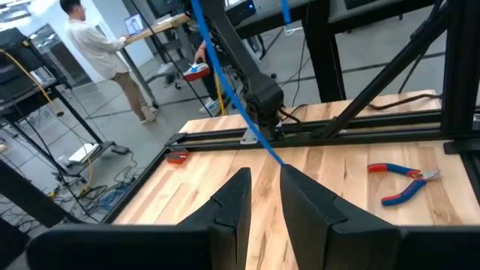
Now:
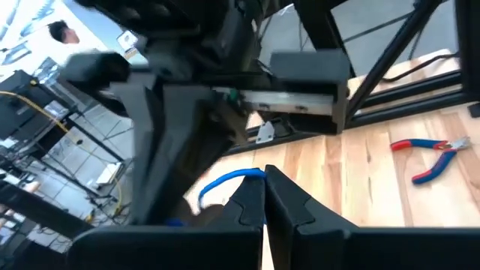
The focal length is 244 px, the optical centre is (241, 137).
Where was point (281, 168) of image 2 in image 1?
[260, 171]
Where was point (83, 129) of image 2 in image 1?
[68, 103]
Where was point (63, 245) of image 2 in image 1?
[16, 218]
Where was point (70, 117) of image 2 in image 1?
[56, 87]
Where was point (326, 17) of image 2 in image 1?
[330, 42]
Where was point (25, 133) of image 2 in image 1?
[5, 93]
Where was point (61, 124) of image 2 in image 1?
[45, 93]
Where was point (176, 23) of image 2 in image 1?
moved
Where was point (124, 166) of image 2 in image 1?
[102, 148]
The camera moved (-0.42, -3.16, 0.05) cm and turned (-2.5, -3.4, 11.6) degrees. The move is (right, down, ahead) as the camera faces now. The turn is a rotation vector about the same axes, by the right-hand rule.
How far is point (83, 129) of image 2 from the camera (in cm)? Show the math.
Match in image 1: (68, 103)
Lens distortion: small
Without the rotation = (68, 103) rotated by (2.5, 3.4, -11.6) degrees = (84, 127)
Shift in y = 127 - 129 = -2 px, too small to triangulate
Depth ≈ 267.4 cm
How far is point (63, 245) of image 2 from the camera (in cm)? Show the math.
Match in image 1: (16, 218)
Lens distortion: small
Without the rotation = (16, 218) rotated by (2.5, 3.4, -11.6) degrees = (63, 242)
Shift in y = 242 - 245 = -3 px, too small to triangulate
Depth ≈ 228.3 cm
